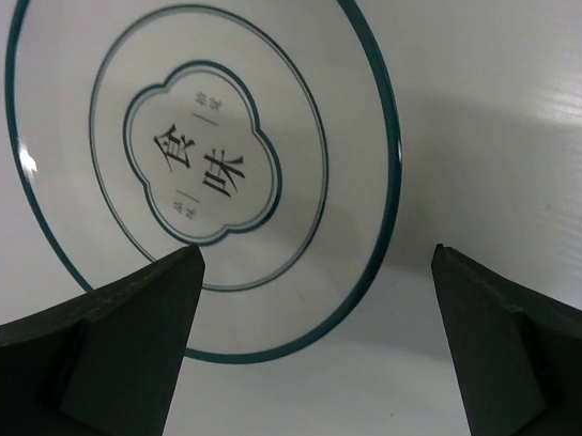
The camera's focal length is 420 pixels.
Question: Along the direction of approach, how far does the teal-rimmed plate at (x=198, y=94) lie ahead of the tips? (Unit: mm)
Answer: ~58 millimeters

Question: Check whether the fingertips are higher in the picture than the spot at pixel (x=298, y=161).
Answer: no

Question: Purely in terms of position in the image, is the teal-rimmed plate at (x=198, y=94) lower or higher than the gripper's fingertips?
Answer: higher

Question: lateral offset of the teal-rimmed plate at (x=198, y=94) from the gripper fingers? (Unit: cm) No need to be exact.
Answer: 5 centimeters to the left

